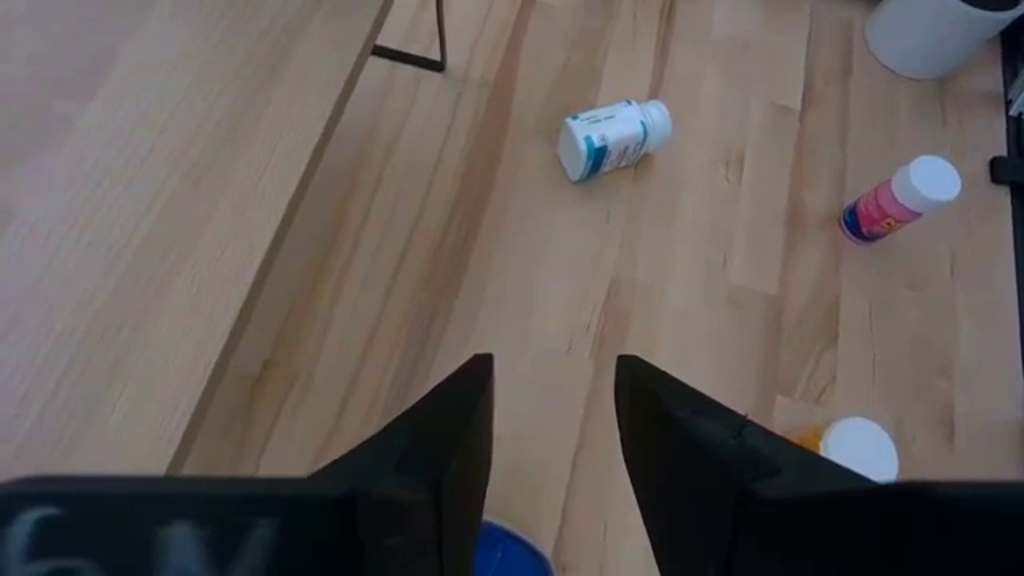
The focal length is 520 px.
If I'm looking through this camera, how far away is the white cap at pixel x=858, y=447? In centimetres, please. I'd estimate 31.2 cm.
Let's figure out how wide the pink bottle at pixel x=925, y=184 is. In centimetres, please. 3.5 cm
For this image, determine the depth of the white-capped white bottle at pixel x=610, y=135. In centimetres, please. The white-capped white bottle at pixel x=610, y=135 sits about 39.0 cm away.
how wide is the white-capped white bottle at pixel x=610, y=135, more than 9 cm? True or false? False.
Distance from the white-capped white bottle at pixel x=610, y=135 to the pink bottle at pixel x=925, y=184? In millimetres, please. The distance is about 225 mm.
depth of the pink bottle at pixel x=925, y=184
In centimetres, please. Around 36.4 cm.
